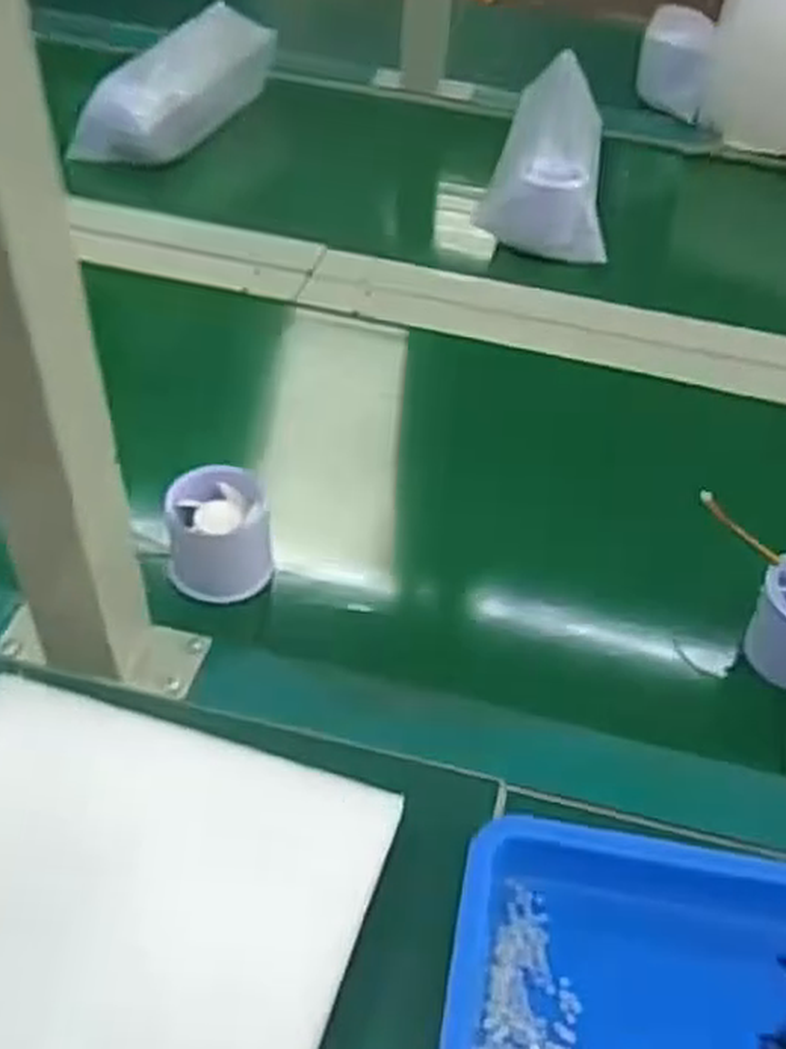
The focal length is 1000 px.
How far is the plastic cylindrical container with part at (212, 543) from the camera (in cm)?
54.0
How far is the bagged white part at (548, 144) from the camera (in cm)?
82.5
